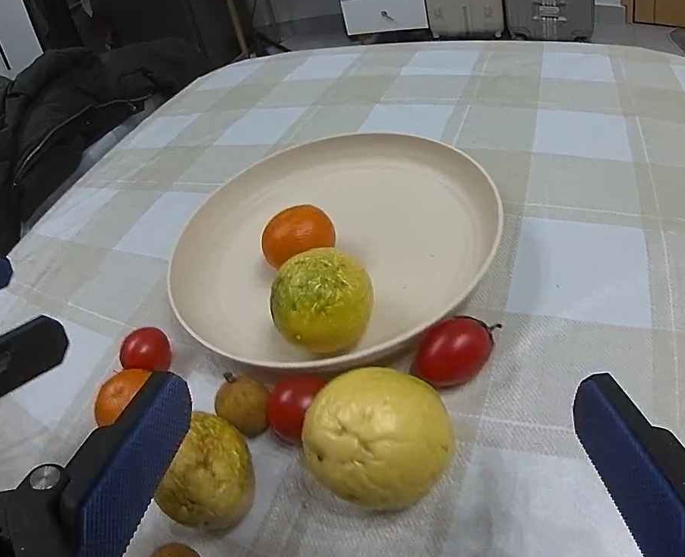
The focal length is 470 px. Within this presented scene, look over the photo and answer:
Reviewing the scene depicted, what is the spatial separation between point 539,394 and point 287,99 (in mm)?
448

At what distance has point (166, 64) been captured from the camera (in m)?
1.030

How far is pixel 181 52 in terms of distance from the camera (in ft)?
3.559

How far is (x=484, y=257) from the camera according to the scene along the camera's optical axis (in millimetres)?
255

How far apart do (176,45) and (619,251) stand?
120.3cm

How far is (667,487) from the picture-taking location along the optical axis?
0.062m

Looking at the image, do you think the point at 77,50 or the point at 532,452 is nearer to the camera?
the point at 532,452

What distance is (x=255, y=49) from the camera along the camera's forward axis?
2.521 m

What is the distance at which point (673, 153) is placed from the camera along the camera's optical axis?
1.025 ft

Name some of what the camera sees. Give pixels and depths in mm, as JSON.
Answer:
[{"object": "cream plate", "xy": [437, 188], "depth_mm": 331}, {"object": "tomato", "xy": [145, 348], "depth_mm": 256}, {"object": "black jacket", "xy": [58, 120], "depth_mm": 788}, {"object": "wrinkled yellow fruit", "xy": [206, 471], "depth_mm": 177}, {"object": "green-yellow fruit", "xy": [321, 300], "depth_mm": 229}, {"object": "big yellow fruit", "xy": [378, 437], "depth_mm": 159}]

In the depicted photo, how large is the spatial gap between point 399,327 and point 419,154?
155mm

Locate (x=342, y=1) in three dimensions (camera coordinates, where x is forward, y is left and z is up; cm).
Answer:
(193.6, 2.5, 130.6)

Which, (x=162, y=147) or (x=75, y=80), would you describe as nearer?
(x=162, y=147)

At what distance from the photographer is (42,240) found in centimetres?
43.3

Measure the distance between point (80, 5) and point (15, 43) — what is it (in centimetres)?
85.6

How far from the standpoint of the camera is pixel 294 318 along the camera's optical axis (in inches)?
9.13

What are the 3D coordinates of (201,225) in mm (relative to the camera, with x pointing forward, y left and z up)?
(333, 105, 38)

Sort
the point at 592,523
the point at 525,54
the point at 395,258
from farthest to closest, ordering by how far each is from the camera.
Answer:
the point at 525,54
the point at 395,258
the point at 592,523
